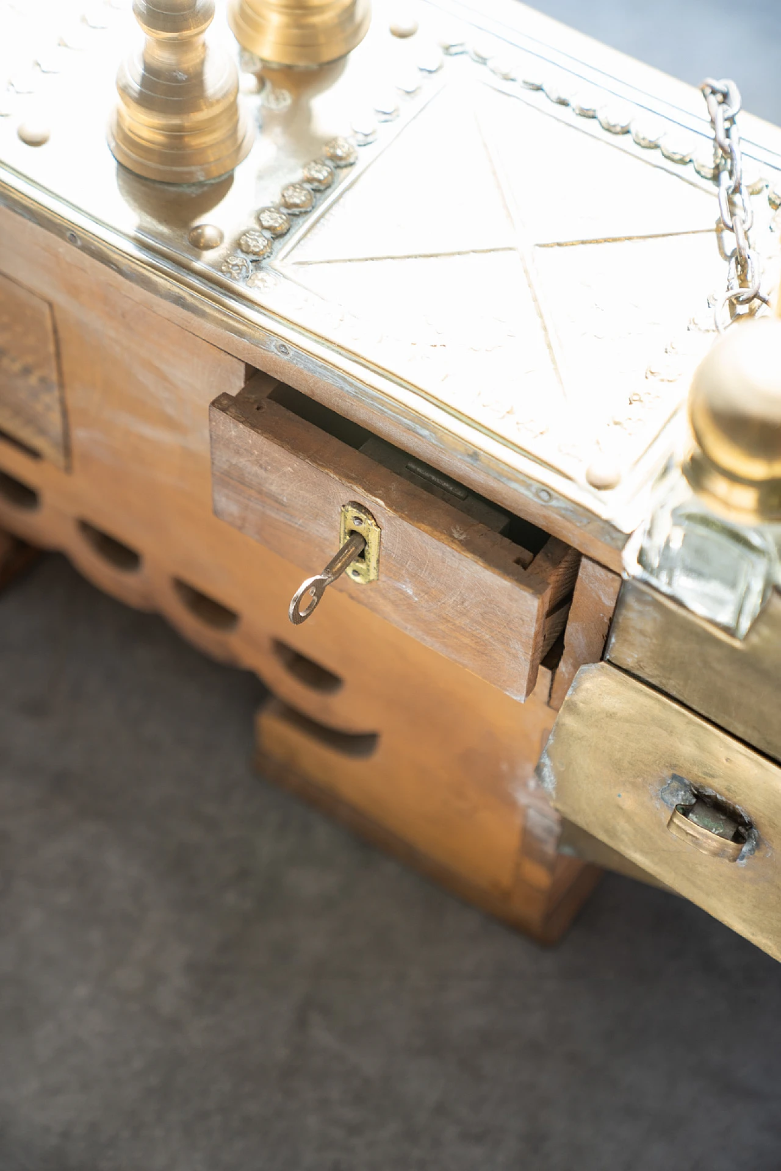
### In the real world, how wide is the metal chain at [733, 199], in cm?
~1.2 cm

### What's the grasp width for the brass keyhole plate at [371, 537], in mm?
~15 mm

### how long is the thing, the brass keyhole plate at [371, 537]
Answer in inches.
~1.2 in

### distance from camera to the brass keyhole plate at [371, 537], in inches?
~30.9 in

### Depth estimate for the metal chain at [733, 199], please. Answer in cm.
~81.0 cm

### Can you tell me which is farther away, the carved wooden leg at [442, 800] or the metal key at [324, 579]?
the carved wooden leg

